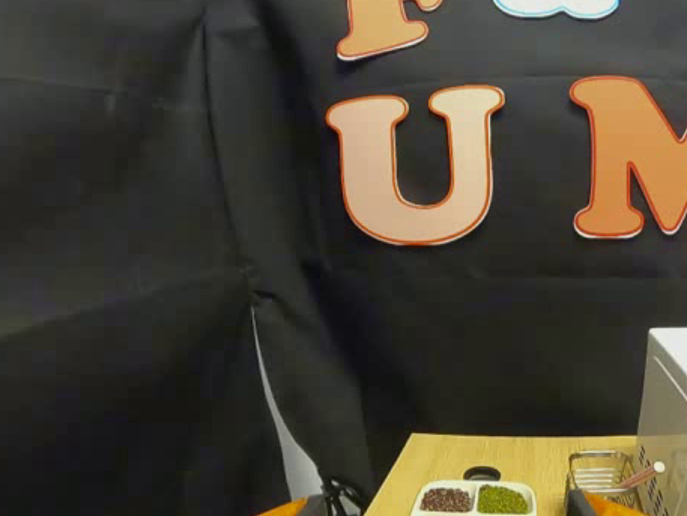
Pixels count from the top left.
### Is it the spot at pixel x=247, y=295 or the spot at pixel x=212, y=492 that's closer to the camera?
The spot at pixel x=212, y=492.

### what is distance of the spot at pixel x=164, y=230 to the camera
Approximately 87.2 cm.

### between the spot at pixel x=639, y=492 and the spot at pixel x=399, y=164 which is further from camera
The spot at pixel x=399, y=164.

### From this vantage point, how far off is the spot at pixel x=475, y=203?
Approximately 81.2 cm.

